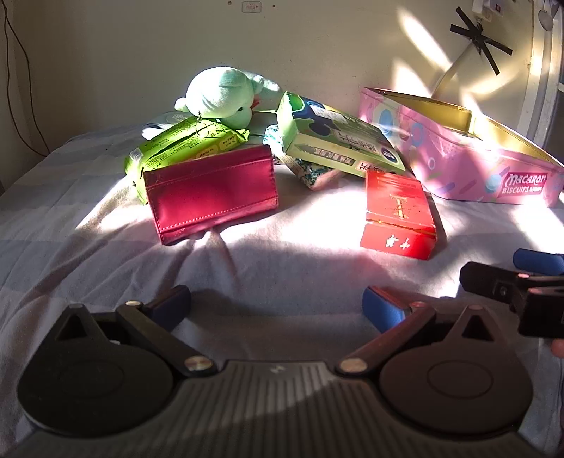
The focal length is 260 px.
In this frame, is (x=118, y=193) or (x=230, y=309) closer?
(x=230, y=309)

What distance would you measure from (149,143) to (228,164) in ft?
0.462

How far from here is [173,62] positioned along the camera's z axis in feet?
1.279

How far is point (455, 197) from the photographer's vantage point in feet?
0.757

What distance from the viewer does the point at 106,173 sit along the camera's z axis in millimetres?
275

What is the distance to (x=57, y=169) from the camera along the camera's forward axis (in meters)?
0.300

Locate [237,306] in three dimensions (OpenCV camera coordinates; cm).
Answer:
(-2.2, 4.5, 14.4)

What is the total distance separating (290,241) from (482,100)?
65.0cm

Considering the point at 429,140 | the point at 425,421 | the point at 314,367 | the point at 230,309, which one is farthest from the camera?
the point at 429,140

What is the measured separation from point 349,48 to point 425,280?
0.441 m

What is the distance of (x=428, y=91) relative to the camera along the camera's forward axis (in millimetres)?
442

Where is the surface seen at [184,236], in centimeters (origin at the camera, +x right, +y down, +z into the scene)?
(-6.6, 0.7, 18.4)

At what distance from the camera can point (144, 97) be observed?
42.3 centimetres

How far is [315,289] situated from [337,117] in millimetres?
180

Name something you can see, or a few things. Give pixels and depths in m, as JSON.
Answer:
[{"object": "red box", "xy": [398, 211], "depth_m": 0.178}, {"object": "pale green plush toy", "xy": [220, 95], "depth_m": 0.223}, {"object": "green carton", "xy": [338, 141], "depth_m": 0.214}, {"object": "green packet", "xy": [183, 148], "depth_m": 0.240}, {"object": "magenta wallet", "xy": [212, 194], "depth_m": 0.183}, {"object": "bed sheet", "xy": [282, 254], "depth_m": 0.177}]

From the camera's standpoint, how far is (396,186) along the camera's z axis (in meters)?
0.206

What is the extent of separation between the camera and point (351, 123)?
0.249 meters

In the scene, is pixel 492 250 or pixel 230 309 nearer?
pixel 230 309
